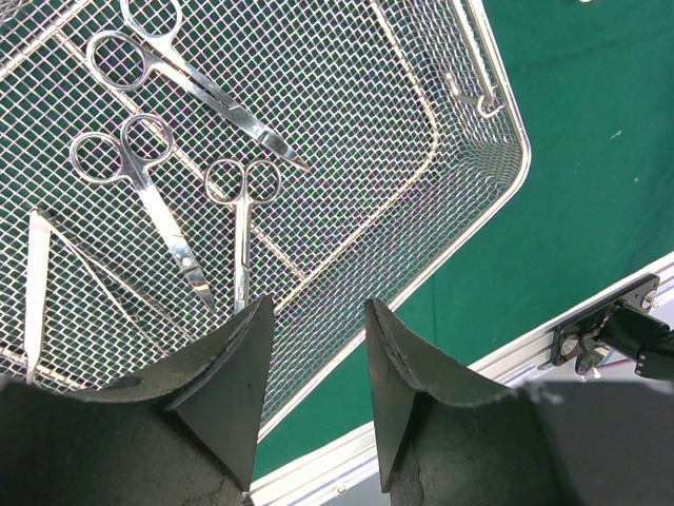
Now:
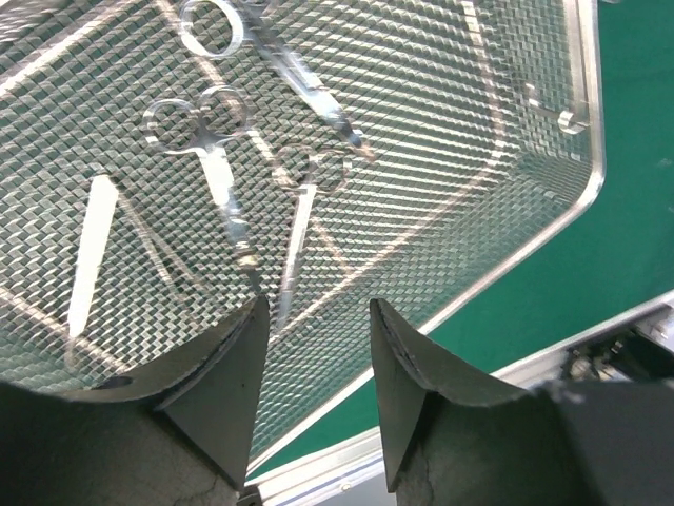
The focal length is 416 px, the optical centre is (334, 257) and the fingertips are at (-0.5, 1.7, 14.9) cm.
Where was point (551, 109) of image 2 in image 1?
[469, 95]
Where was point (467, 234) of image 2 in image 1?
[414, 226]
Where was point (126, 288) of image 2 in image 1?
[77, 316]
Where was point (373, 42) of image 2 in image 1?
[288, 54]
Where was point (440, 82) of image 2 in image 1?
[365, 84]
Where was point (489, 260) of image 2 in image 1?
[436, 248]
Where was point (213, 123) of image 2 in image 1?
[140, 149]
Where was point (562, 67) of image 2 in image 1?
[467, 54]
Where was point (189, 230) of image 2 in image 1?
[132, 253]
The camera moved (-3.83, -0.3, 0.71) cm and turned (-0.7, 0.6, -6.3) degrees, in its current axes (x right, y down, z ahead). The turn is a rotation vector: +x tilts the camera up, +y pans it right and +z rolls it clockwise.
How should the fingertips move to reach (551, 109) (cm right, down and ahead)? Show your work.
In image 1: (469, 95)
Lens distortion: small
With the camera's turn undone = (469, 95) rotated by (0.7, -0.6, 6.3) degrees = (482, 105)
Disparity in x = 482 − 551 = -69 px
Pixels from centre = 482 − 334 = 148 px
Depth = (focal length × move right − pixels from centre × move ahead) / disparity = (416 × (-3.83) − 148 × 0.71) / (-69) = (-1593.28 − 105.08) / (-69) = -1698.36 / (-69) = 24.6 cm
Right of the camera ≈ 13.0 cm
Down from the camera ≈ -8.9 cm
From the fingertips = (right, down, depth) − fingertips = (13.0, -8.9, 24.6) − (-0.5, 1.7, 14.9) = (13.5, -10.6, 9.7) cm
Is that point where the fingertips would close? no
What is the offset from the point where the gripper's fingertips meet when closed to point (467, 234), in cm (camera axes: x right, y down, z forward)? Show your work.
In image 1: (414, 226)
Lens distortion: small
With the camera's turn undone = (414, 226) rotated by (0.7, -0.6, 6.3) degrees = (413, 230)
Disparity in x = 413 − 467 = -54 px
Pixels from centre = 413 − 334 = 79 px
Depth = (focal length × move right − pixels from centre × move ahead) / disparity = (416 × (-3.83) − 79 × 0.71) / (-54) = (-1593.28 − 56.09) / (-54) = -1649.37 / (-54) = 30.5 cm
Right of the camera = (x − centre x) × depth / focal length = (467 − 334) × 30.5 / 416 = 9.8 cm
Down from the camera = (y − centre y) × depth / focal length = (234 − 257) × 30.5 / 416 = -1.7 cm
From the fingertips = (right, down, depth) − fingertips = (9.8, -1.7, 30.5) − (-0.5, 1.7, 14.9) = (10.3, -3.4, 15.6) cm
Is that point where the fingertips would close? no
